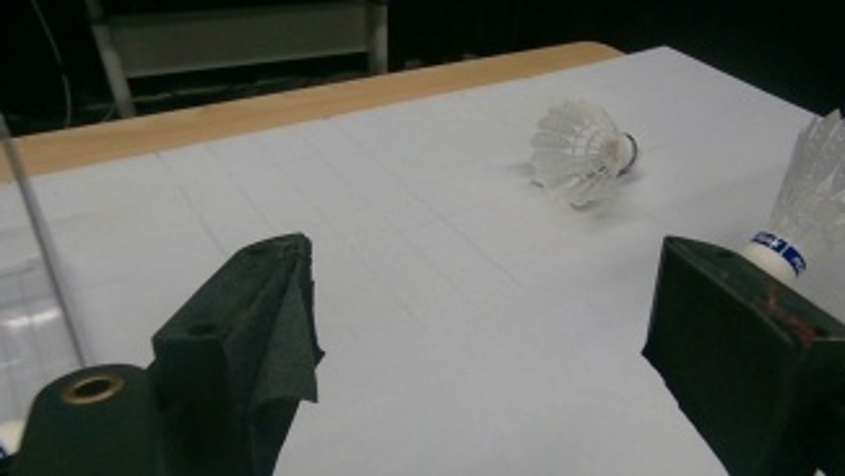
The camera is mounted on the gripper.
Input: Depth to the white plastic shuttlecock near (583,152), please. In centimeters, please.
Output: Approx. 36.8 centimeters.
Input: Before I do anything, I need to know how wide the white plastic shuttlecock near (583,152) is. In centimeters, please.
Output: Approx. 6.7 centimeters.
